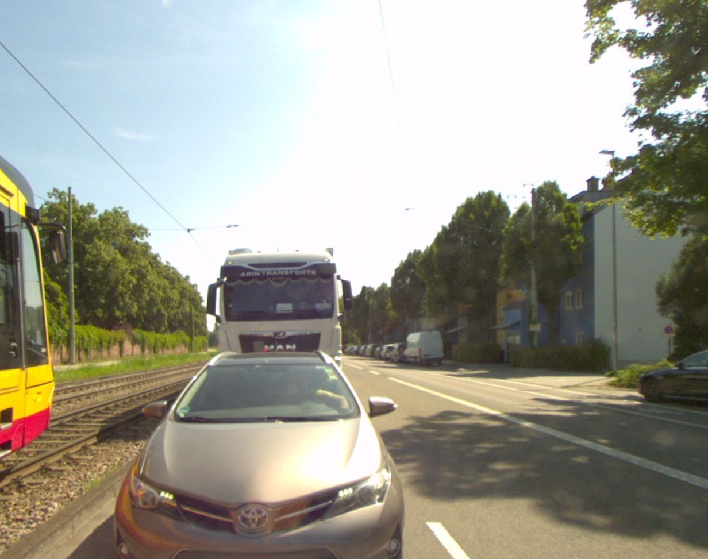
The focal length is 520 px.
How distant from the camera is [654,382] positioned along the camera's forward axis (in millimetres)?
14848

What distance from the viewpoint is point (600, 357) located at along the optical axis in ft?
105

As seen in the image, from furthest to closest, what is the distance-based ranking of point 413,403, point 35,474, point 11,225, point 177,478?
point 413,403 > point 35,474 > point 11,225 > point 177,478

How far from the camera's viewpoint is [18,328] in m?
5.40

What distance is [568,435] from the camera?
904 centimetres

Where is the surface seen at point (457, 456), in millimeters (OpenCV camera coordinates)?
(1421, 2504, 7320)

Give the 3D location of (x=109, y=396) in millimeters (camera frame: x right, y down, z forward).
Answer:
(-8146, 3832, 16116)

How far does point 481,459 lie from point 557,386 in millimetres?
15007

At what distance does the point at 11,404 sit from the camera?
4656 mm

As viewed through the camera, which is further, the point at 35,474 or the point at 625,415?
the point at 625,415

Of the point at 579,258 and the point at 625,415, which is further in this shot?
the point at 579,258

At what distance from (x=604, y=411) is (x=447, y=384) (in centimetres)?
759

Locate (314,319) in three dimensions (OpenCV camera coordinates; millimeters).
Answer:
(-816, 792, 10069)

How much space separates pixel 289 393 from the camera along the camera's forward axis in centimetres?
471

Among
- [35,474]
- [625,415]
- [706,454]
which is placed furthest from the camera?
[625,415]

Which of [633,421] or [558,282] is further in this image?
[558,282]

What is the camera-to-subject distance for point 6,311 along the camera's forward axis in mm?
4616

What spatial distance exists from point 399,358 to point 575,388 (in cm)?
3056

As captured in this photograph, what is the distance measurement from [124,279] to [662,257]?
42.2 m

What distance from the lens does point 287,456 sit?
10.3ft

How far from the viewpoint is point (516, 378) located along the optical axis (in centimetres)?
2532

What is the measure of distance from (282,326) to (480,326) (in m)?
40.1

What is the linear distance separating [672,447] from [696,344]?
16.9 meters
